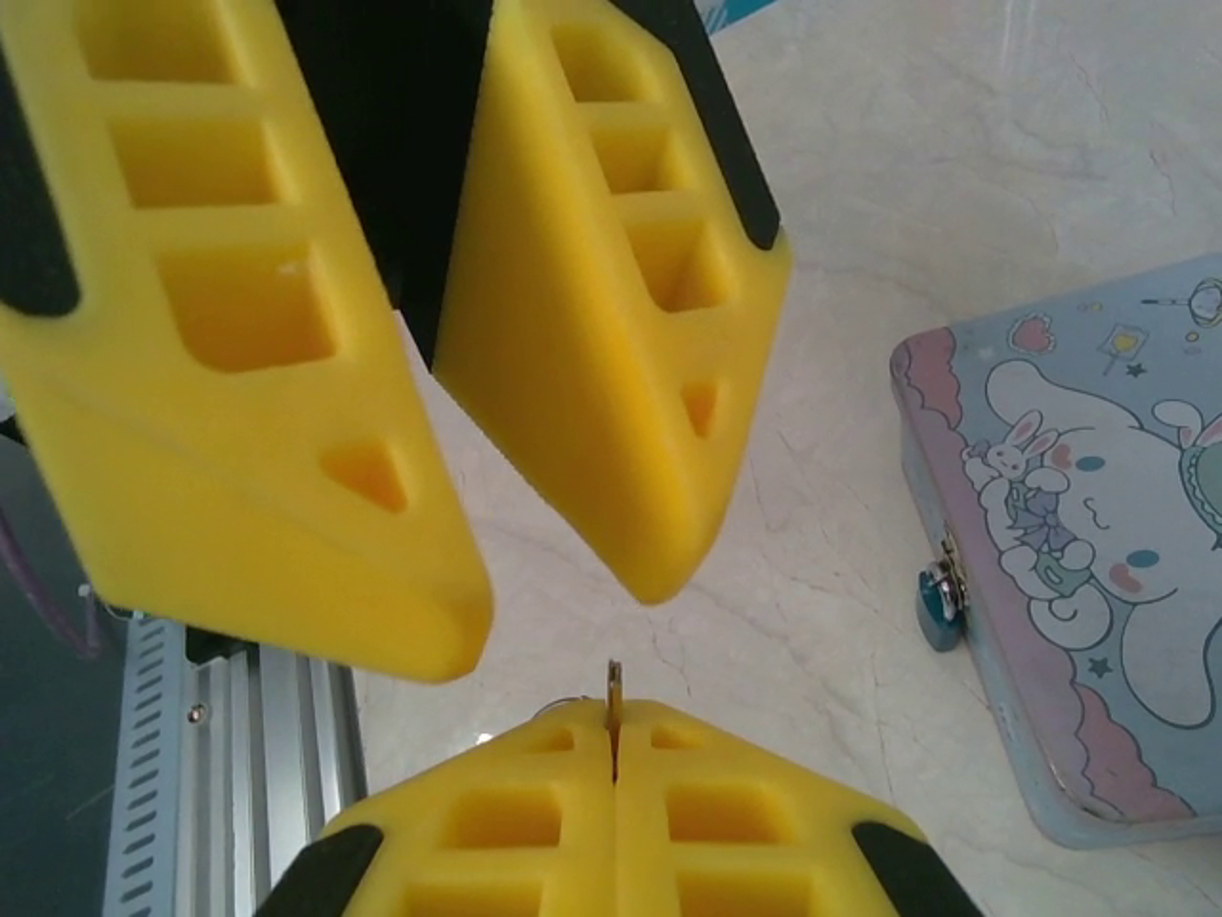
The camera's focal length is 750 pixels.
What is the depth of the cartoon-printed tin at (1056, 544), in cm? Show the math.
True span ≈ 18.8 cm
Opposite edges: (1056, 298), (1056, 839)
Span in pixels = 839 − 298 = 541 px
Distance from the camera = focal length × true span ÷ span in pixels = 750 × 18.8 ÷ 541 = 26.1 cm
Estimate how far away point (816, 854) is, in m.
0.059
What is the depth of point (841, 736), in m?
0.290
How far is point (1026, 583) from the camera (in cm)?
22.7
